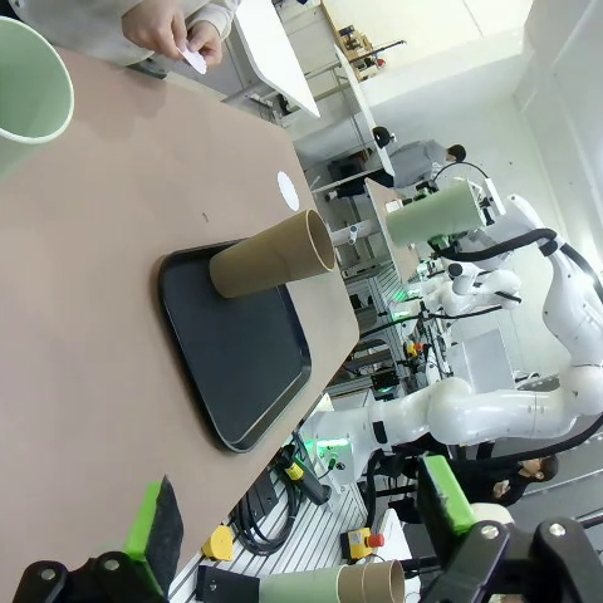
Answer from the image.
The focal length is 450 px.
Side to side, the width of the tan cup at <294, 250> is about 7 centimeters.
The physical length of the tan cup at <294, 250> comes to roughly 17 centimeters.
The distance from the camera to the black tray is 64 centimeters.
From the lens, the tan cup at <294, 250> is about 55 centimeters away.
Measured in 3D, the distance from the black tray at <244, 348> to the tan cup at <294, 250> is 17 centimeters.
